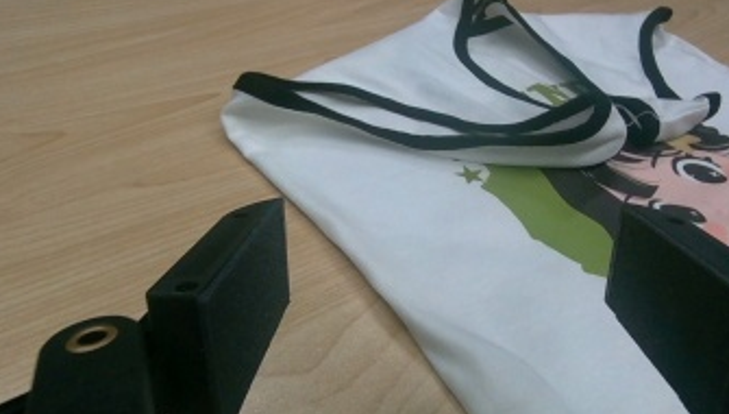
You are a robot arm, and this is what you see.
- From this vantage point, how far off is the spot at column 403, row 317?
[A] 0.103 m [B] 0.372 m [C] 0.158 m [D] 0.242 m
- [C] 0.158 m
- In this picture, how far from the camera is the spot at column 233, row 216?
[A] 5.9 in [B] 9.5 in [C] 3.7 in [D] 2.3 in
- [C] 3.7 in
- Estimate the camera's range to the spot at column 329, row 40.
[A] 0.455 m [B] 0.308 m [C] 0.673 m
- [B] 0.308 m
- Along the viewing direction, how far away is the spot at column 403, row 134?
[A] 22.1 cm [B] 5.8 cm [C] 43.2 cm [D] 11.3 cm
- [A] 22.1 cm
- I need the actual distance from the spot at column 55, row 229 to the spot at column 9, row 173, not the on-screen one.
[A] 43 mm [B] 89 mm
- [A] 43 mm
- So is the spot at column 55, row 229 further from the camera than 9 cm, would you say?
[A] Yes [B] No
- [A] Yes
